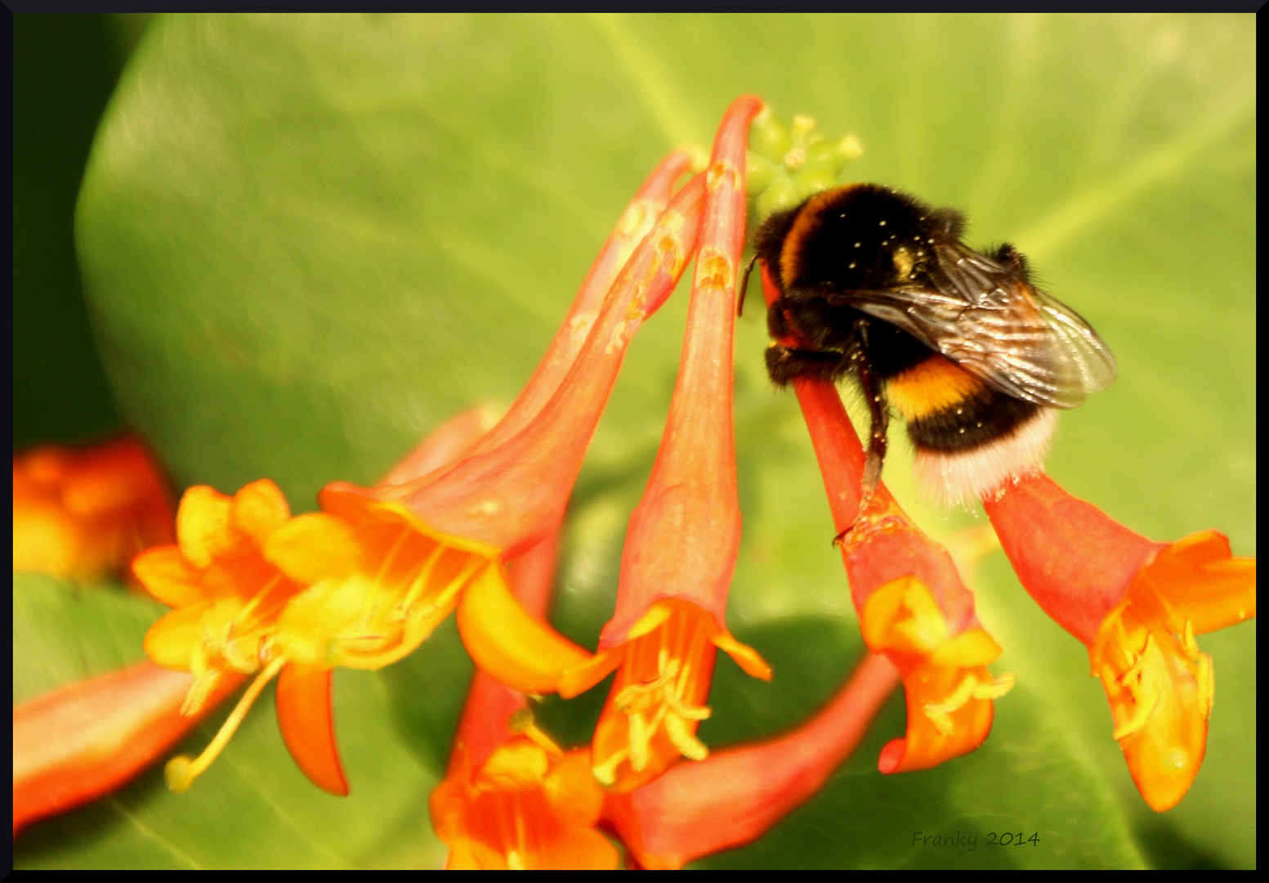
[request] How far back from the lens is the red flower tube near (681, 524)? Report lengths in centimeters.
[reply] 8.0 cm
[request] Of the two, the spot at pixel (1243, 482) and the bumblebee near (928, 334), which is closest to the camera?
[reply] the bumblebee near (928, 334)
[request] How far off is the spot at pixel (860, 757) from whoever took this picture? Report lengths in centimeters.
[reply] 10.1 cm
[request] Checking: how far is the spot at pixel (941, 717) from my camera right now? Report lengths in centimeters.
[reply] 7.5 cm
[request] How far away does the spot at pixel (345, 109) sit from the point where this was shot? Report lengths in centimeters.
[reply] 11.6 cm
[request] Give an estimate of the distance between the bumblebee near (928, 334) and the red flower tube near (681, 524). Report lengths in centimeters.
[reply] 2.0 cm
